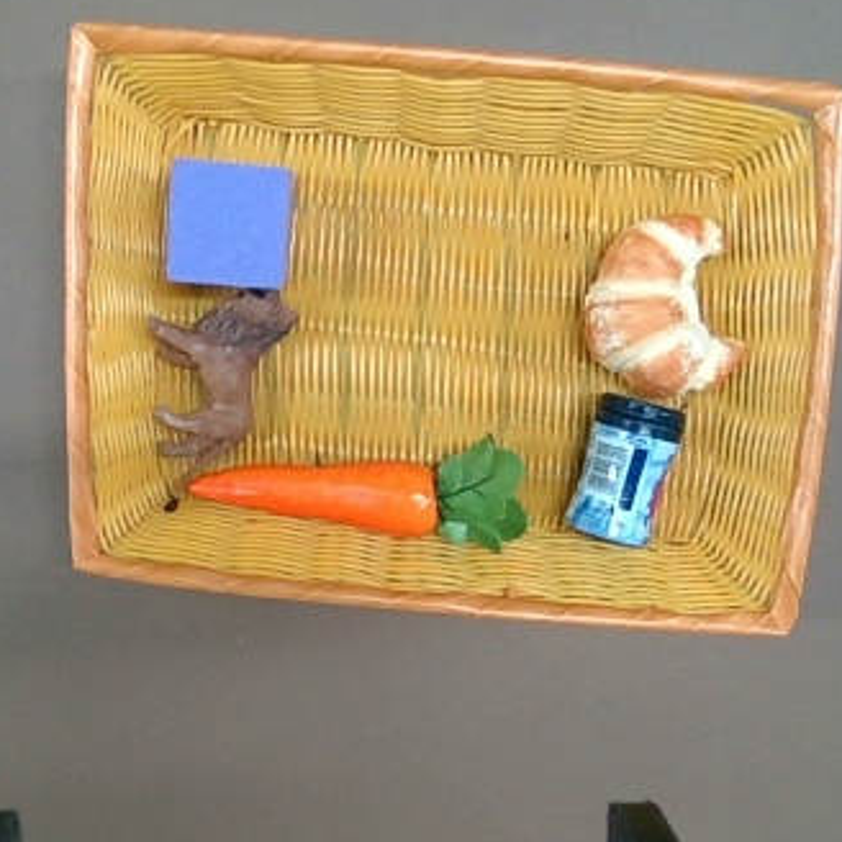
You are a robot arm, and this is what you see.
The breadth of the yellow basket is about 393 millimeters.
